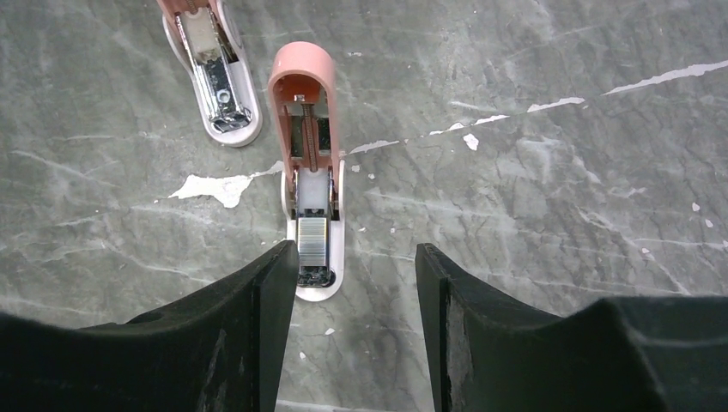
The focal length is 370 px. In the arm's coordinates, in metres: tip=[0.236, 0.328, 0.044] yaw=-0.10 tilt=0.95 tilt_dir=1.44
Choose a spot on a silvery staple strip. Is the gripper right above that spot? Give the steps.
Silvery staple strip: at (312, 240)
Spot straight below the gripper: (357, 247)
Gap right in the picture ~ -0.020 m
Gap up in the picture ~ 0.004 m
Picture right, in the arm's axes = (cos(yaw), sin(yaw)) = (cos(-0.10), sin(-0.10)) = (0.995, -0.100)
Picture up, in the arm's axes = (-sin(yaw), cos(yaw)) = (0.100, 0.995)
Move = gap right * picture right + gap up * picture up = -0.020 * (0.995, -0.100) + 0.004 * (0.100, 0.995) = (-0.019, 0.006) m
Goal = tip + move = (0.236, 0.328) + (-0.019, 0.006) = (0.217, 0.334) m
Length of the move = sqrt((-0.019)**2 + 0.006**2) = 0.01992 m
Lined up (within 0.02 m)? 0.01992 < 0.02, so yes
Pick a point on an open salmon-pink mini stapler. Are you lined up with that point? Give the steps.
Open salmon-pink mini stapler: at (302, 73)
Spot straight below the gripper: (357, 247)
Gap right in the picture ~ -0.017 m
Gap up in the picture ~ 0.059 m
Picture right, in the arm's axes = (cos(yaw), sin(yaw)) = (cos(-0.10), sin(-0.10)) = (0.995, -0.100)
Picture up, in the arm's axes = (-sin(yaw), cos(yaw)) = (0.100, 0.995)
Move = gap right * picture right + gap up * picture up = -0.017 * (0.995, -0.100) + 0.059 * (0.100, 0.995) = (-0.011, 0.060) m
Goal = tip + move = (0.236, 0.328) + (-0.011, 0.060) = (0.225, 0.388) m
Length of the move = sqrt((-0.011)**2 + 0.060**2) = 0.061 m
Lined up (within 0.02 m)? 0.061 >= 0.02, so no
